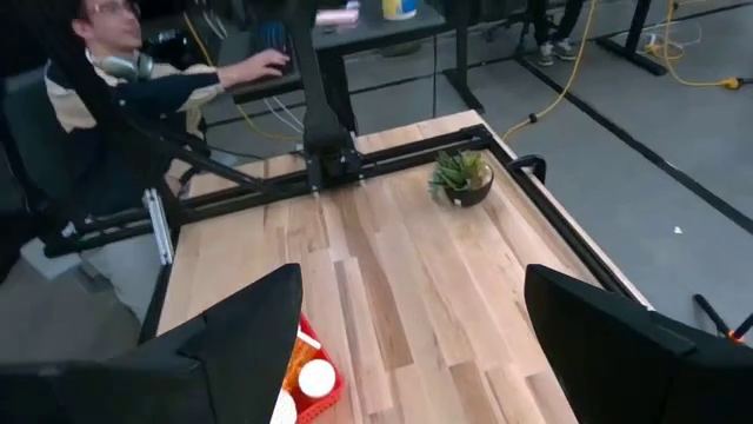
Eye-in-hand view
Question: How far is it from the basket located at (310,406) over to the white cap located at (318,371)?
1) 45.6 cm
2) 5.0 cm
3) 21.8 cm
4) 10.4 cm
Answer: 2) 5.0 cm

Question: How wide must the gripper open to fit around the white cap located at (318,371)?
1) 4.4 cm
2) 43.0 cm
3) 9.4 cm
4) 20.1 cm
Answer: 1) 4.4 cm

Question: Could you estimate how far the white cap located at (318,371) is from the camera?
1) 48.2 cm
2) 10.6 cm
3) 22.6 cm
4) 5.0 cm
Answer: 1) 48.2 cm

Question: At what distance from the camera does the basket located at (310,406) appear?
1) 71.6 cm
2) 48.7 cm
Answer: 2) 48.7 cm

